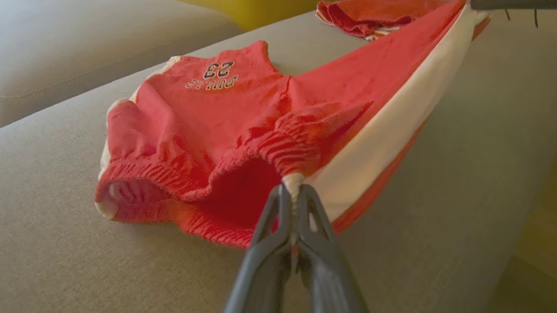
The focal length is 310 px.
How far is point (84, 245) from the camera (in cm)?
21.2
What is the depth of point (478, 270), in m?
0.238
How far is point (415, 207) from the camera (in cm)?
25.1
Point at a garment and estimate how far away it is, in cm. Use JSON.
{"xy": [227, 129], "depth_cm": 27.7}
